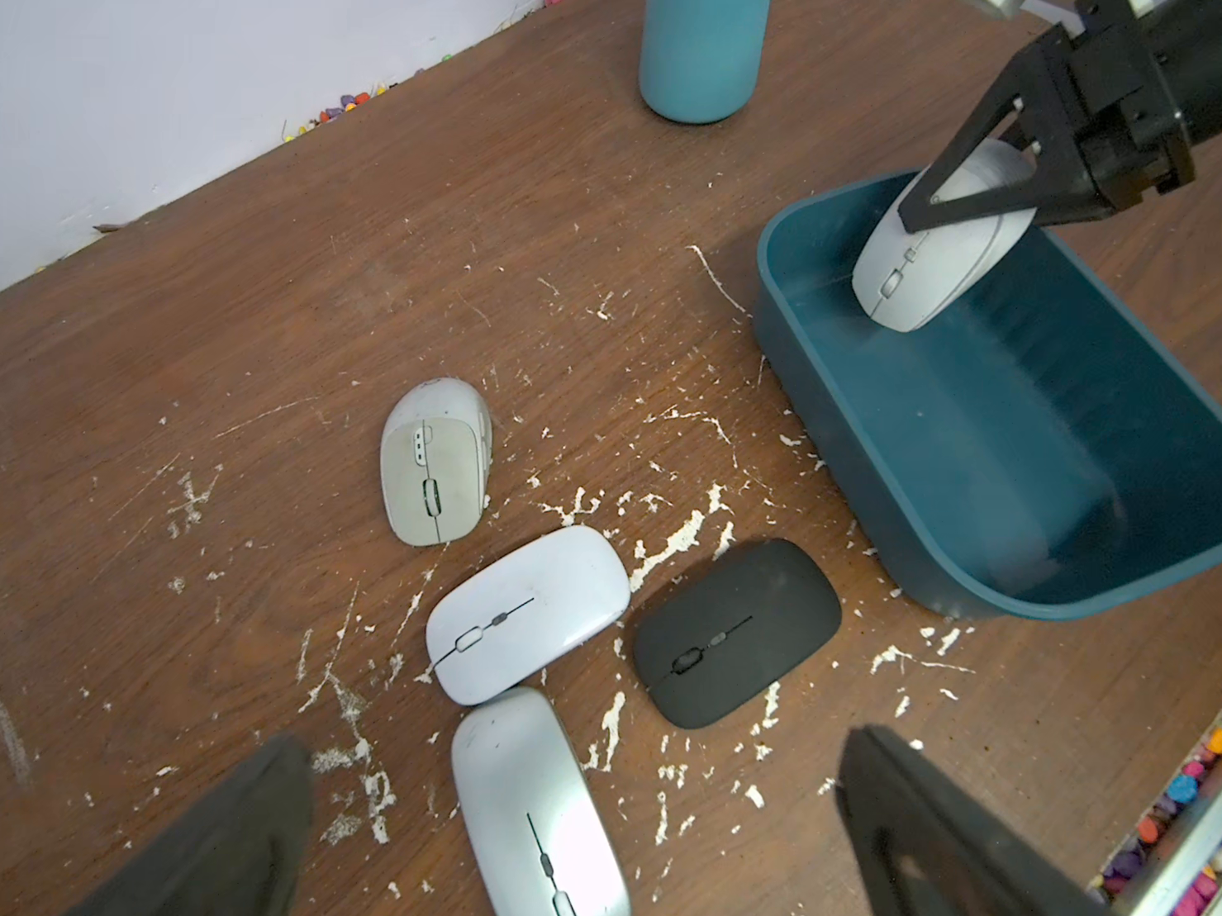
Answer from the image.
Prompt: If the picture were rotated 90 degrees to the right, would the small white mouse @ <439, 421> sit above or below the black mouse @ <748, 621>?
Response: above

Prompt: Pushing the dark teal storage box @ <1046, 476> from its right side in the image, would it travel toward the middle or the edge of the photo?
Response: the middle

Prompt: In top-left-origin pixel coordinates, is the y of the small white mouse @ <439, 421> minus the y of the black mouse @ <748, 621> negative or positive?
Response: negative

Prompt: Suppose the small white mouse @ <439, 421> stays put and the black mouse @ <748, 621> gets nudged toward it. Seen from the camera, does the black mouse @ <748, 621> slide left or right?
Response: left

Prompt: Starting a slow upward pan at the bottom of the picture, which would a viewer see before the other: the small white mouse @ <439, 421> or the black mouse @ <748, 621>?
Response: the black mouse

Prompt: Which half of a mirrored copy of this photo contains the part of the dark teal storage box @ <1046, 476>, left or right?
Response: left

